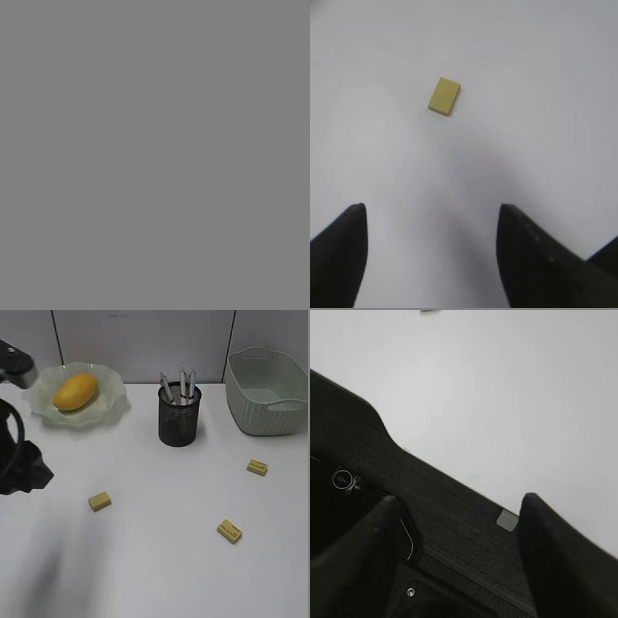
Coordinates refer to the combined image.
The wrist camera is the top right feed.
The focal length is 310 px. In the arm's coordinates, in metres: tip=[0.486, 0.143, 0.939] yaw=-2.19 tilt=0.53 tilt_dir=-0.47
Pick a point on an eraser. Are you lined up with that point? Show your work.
Eraser: pixel (444, 97)
Spot straight below the gripper: (443, 211)
Gap right in the picture: about 0.001 m
Gap up in the picture: about 0.104 m
Picture right, in the arm's axes = (cos(yaw), sin(yaw)) = (cos(-2.19), sin(-2.19)) = (-0.580, -0.814)
Picture up, in the arm's axes = (-sin(yaw), cos(yaw)) = (0.814, -0.580)
Move = gap right * picture right + gap up * picture up = 0.001 * (-0.580, -0.814) + 0.104 * (0.814, -0.580) = (0.084, -0.061) m
New position = tip + move = (0.486, 0.143) + (0.084, -0.061) = (0.570, 0.082) m
Length of the move = sqrt(0.084^2 + (-0.061)^2) = 0.104 m
Lined up (within 0.02 m)? 0.104 >= 0.02, so no
